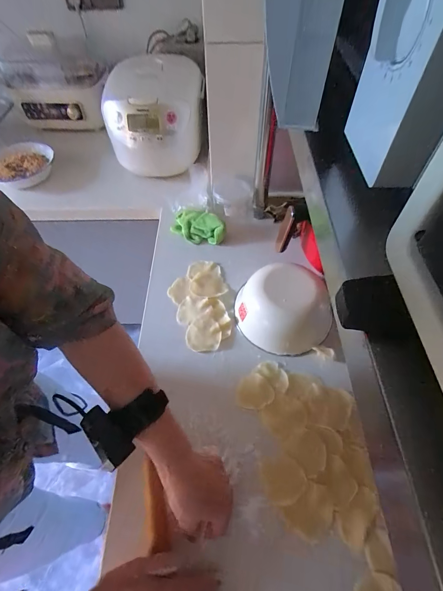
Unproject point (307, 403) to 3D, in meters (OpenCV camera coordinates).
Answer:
(0.146, 0.184, 0.517)

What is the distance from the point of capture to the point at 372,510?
436 mm

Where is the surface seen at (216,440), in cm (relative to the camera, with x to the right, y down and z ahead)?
(-0.9, 23.7, 49.7)

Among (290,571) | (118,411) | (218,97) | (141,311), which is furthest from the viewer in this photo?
(141,311)

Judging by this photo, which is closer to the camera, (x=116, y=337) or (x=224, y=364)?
(x=116, y=337)

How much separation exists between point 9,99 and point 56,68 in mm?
213

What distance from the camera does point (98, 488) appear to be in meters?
1.10

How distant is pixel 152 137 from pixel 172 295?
414 mm

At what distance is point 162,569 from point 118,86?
119.9cm

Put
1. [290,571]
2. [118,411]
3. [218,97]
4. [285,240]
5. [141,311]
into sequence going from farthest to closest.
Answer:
[141,311]
[218,97]
[285,240]
[290,571]
[118,411]

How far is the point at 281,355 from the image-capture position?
57.1cm

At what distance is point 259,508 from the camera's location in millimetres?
444

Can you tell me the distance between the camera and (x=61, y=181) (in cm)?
113.5

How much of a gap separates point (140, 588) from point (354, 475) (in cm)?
32.0

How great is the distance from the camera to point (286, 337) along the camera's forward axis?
566mm

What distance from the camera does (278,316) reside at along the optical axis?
1.846ft

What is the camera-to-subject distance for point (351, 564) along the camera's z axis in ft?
1.33

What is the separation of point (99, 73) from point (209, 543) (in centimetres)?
129.3

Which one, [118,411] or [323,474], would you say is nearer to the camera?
[118,411]

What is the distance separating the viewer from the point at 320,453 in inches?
18.74

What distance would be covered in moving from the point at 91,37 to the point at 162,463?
128.4 cm

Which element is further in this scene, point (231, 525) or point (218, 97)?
point (218, 97)

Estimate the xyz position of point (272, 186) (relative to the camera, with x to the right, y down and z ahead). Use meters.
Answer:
(0.127, -0.275, 0.762)
